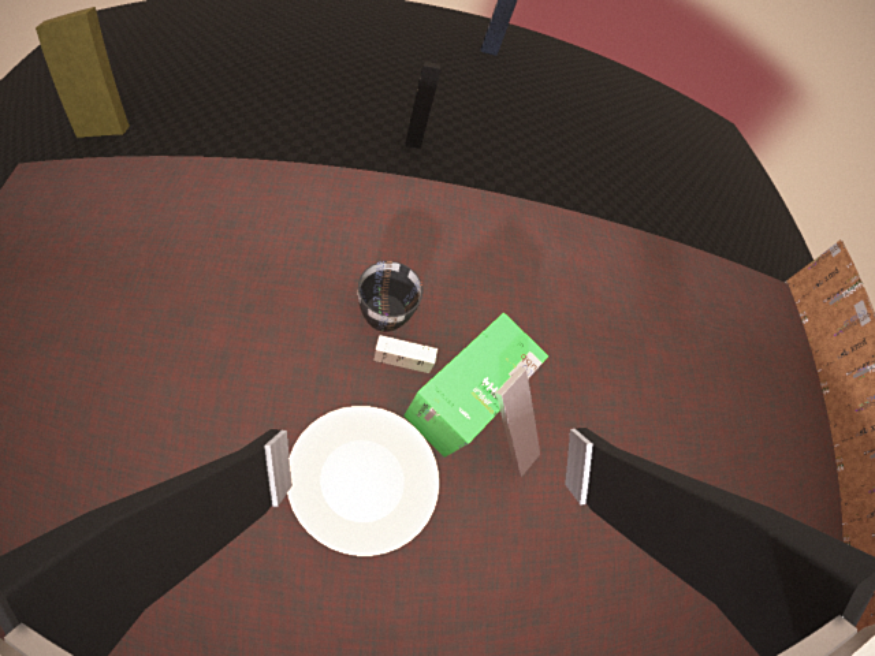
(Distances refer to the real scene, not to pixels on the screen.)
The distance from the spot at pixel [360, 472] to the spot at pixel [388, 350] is 5.6 inches.
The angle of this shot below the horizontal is 61 degrees.
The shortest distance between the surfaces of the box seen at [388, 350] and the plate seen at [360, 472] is 2.5 inches.
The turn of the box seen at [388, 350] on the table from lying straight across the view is 9 degrees.
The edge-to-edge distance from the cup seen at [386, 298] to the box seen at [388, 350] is 0.5 inches.
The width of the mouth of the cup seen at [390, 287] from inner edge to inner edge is 2.9 inches.
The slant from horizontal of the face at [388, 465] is 0 degrees.
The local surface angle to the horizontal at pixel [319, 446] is 27 degrees.
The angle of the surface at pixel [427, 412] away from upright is 1 degree.
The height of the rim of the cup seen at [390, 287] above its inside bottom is 2.4 inches.
